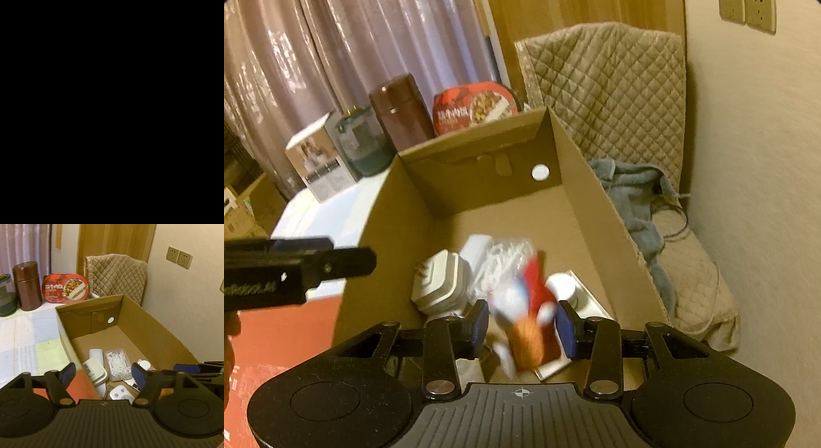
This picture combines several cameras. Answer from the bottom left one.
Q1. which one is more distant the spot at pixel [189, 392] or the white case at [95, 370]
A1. white case at [95, 370]

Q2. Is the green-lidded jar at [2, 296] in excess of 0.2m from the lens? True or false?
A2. true

